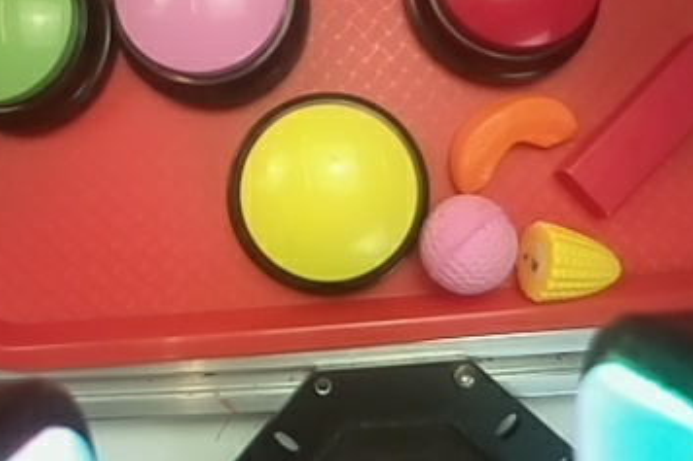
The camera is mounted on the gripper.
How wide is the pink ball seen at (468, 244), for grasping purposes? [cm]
4.0

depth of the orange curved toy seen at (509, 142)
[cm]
28.1

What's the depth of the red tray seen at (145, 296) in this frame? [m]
0.287

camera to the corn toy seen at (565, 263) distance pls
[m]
0.262

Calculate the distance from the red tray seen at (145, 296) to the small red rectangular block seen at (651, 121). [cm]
23.9

